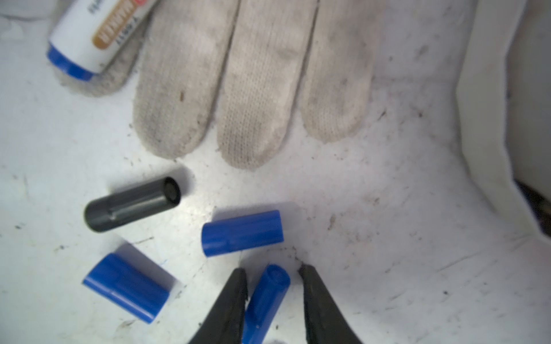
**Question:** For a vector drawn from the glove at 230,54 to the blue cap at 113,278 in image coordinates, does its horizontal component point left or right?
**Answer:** left

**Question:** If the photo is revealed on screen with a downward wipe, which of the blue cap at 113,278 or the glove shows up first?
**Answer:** the glove

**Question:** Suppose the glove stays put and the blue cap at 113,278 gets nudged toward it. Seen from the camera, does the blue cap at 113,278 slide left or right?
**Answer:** right

